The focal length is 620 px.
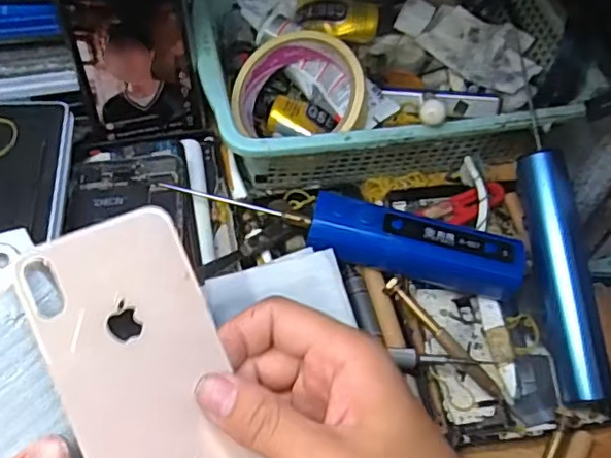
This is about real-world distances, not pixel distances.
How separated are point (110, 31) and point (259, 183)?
0.137 metres

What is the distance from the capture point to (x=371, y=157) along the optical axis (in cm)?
42.9

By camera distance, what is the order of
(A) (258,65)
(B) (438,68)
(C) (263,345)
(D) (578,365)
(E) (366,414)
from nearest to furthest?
1. (E) (366,414)
2. (C) (263,345)
3. (D) (578,365)
4. (A) (258,65)
5. (B) (438,68)

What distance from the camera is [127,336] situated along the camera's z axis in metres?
0.254

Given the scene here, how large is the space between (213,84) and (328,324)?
0.700ft

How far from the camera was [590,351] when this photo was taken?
1.192 feet

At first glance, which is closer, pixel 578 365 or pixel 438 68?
pixel 578 365

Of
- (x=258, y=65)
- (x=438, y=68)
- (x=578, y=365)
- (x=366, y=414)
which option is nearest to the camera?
(x=366, y=414)

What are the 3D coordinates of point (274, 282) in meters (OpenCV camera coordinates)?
(-0.018, 0.031, 0.358)

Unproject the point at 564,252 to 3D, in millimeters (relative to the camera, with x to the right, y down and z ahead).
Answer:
(155, 14, 379)

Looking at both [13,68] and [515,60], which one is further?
[515,60]

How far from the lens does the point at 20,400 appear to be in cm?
24.8

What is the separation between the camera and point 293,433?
23.8 centimetres

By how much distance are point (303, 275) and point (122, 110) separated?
0.569 ft

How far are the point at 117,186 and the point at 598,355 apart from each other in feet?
1.019

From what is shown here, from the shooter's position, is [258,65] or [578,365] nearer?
[578,365]

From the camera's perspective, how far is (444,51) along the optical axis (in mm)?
489

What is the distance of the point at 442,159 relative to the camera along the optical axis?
449 mm

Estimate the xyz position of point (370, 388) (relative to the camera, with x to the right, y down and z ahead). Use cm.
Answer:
(2.6, 6.4, 24.8)

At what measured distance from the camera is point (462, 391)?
376 mm

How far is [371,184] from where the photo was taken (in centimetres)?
45.4

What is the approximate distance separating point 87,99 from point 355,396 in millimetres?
277

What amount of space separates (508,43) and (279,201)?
212 mm
